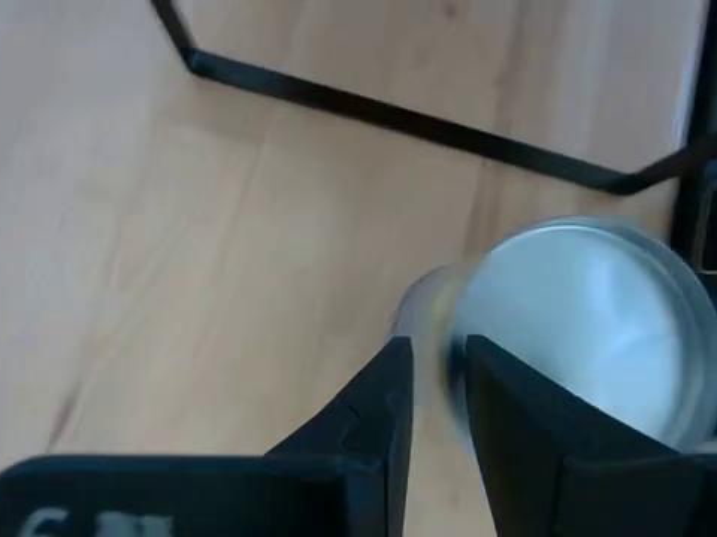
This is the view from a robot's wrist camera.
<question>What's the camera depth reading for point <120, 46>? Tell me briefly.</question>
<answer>Roughly 20.9 centimeters.</answer>
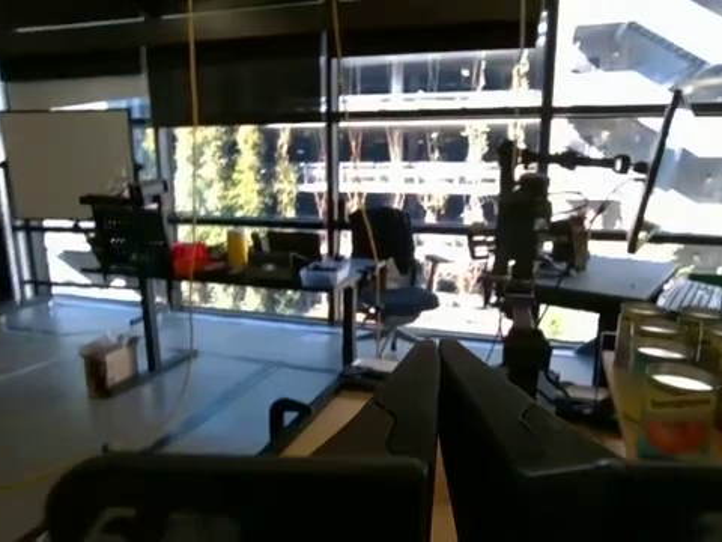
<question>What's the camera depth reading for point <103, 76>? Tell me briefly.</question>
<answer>Roughly 408.4 centimeters.</answer>
